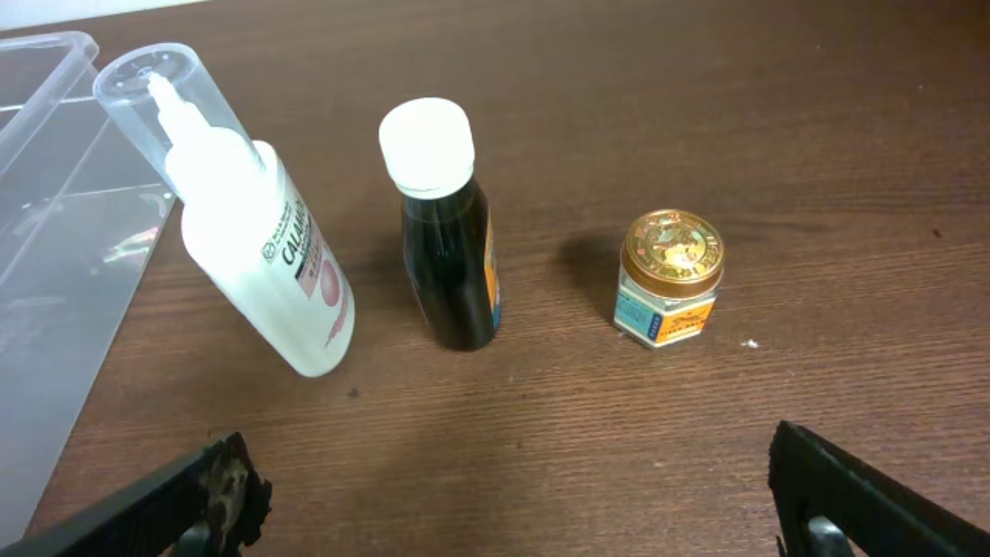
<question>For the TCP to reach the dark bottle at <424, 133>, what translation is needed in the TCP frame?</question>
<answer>It's 2.2cm to the left, 4.6cm up and 9.5cm forward.</answer>
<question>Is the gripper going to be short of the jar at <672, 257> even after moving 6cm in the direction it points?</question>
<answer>yes</answer>
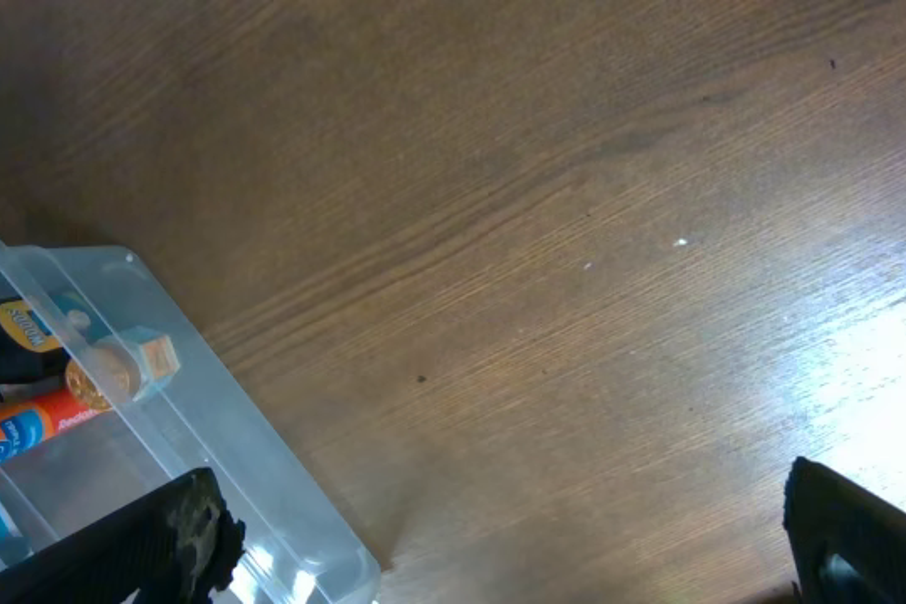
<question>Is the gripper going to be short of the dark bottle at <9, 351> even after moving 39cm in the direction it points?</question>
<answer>no</answer>
